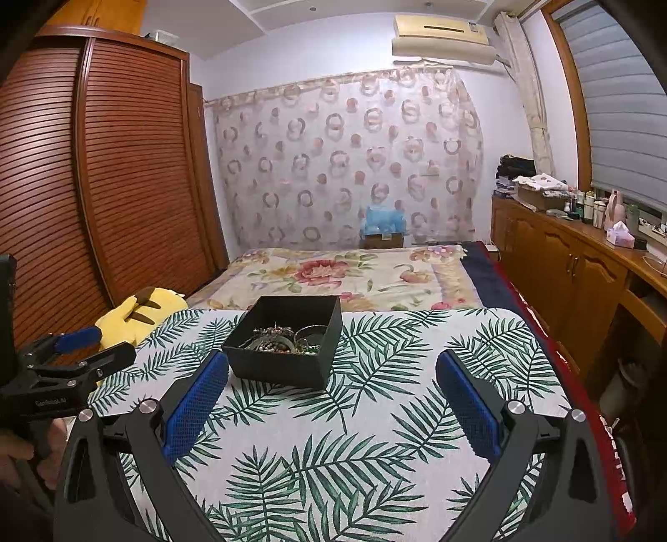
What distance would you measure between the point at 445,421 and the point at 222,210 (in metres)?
2.464

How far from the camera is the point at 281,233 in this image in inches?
90.04

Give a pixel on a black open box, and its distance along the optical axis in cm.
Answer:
(288, 371), 28.2 cm

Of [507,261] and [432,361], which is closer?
[432,361]

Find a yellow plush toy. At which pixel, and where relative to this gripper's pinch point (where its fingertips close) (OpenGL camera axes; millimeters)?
[138,313], offset (-609, -62, -505)

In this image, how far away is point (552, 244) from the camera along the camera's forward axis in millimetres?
1061

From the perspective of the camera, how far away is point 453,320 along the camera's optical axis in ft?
1.196

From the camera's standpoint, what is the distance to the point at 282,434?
0.760 feet

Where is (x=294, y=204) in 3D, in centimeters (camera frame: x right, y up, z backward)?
(-33.2, 67.0, -216.0)

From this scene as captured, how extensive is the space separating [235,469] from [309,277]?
1091 millimetres

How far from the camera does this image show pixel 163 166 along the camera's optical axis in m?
0.965

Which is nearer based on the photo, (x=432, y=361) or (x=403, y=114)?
(x=432, y=361)

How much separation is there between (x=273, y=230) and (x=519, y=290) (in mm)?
2105

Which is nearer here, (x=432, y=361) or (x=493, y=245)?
(x=432, y=361)

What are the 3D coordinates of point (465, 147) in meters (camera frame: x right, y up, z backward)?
(1.089, 1.098, -1.689)

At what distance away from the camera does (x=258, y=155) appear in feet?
6.578

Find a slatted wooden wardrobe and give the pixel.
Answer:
(104, 175)

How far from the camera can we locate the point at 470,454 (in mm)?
176

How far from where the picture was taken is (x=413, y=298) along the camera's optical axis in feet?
3.178

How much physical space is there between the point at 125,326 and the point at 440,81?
8.183 feet
